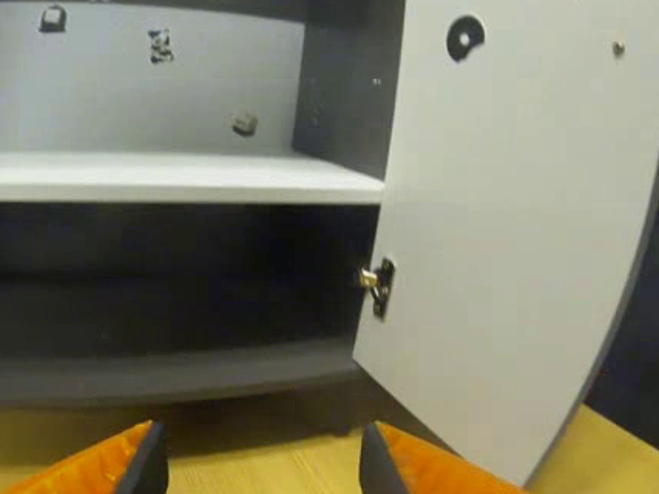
The 3D distance between the spot at pixel (170, 352) and the spot at pixel (36, 335) comes to 12.3 cm.
The spot at pixel (439, 355) sits 32.9 cm from the camera.
Relative to the spot at pixel (551, 204), the spot at pixel (36, 335) is further back by 10.8 cm.
The distance of the spot at pixel (158, 51) from the spot at pixel (141, 192) is about 32.1 cm.
The range offset of the spot at pixel (158, 51) beyond the spot at pixel (141, 192) is 21.4 cm.
